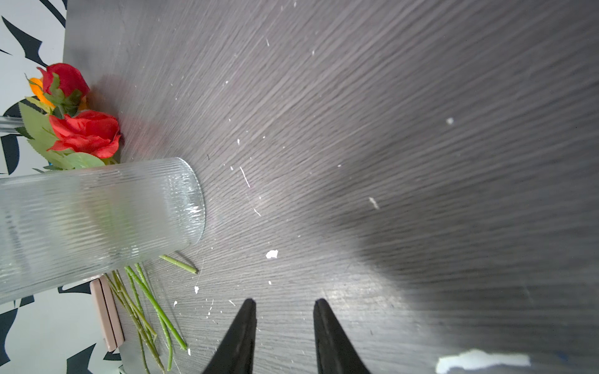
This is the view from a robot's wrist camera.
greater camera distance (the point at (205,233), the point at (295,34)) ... the point at (205,233)
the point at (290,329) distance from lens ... 15.0 centimeters
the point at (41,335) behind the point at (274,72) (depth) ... 43.0 centimeters
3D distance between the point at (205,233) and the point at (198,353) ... 16.4 centimeters
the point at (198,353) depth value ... 26.0 centimeters
